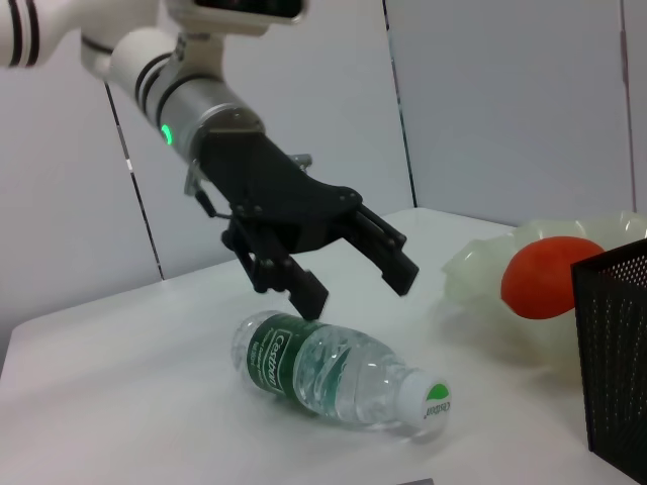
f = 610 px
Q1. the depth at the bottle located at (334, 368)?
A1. 15.4 inches, roughly.

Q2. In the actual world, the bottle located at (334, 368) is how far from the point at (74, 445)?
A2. Looks like 8.4 inches.

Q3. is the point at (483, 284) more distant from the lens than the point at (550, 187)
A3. no

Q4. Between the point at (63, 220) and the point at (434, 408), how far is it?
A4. Around 24.6 inches, point to point.

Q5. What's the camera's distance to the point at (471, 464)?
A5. Around 13.6 inches.

